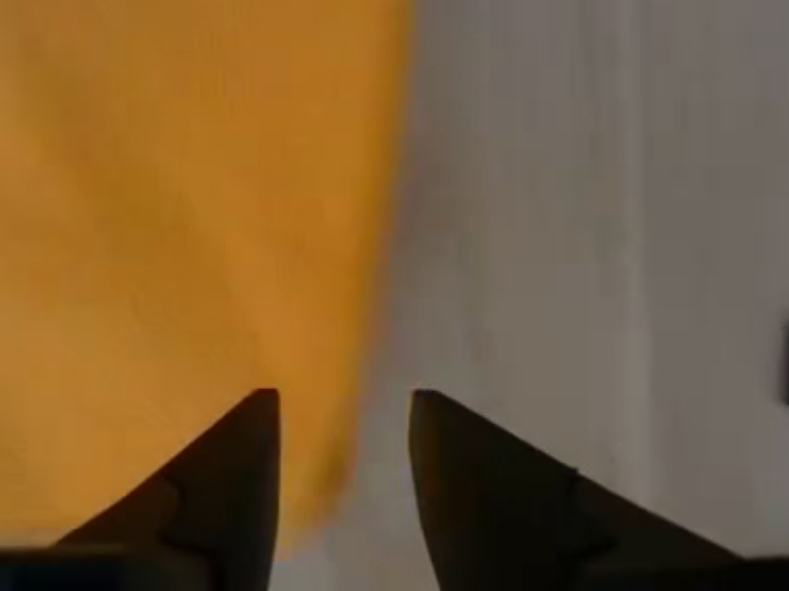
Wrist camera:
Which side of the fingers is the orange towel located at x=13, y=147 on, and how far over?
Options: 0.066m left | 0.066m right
0.066m left
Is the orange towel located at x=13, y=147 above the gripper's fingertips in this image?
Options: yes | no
yes
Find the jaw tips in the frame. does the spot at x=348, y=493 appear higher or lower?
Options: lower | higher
lower
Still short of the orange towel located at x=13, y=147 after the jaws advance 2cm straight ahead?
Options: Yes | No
Yes
